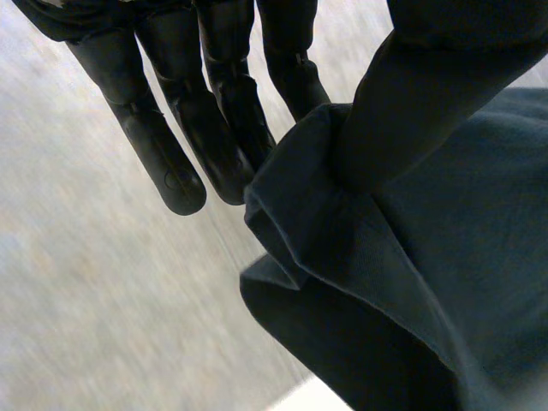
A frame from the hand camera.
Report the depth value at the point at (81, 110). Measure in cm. 62.6 cm
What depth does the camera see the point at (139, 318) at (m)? 0.599 m
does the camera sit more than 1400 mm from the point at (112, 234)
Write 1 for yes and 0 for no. 0
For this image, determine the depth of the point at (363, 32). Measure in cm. 88.9 cm
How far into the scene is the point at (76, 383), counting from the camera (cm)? 55.1 cm
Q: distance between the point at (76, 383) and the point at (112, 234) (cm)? 25.2 cm
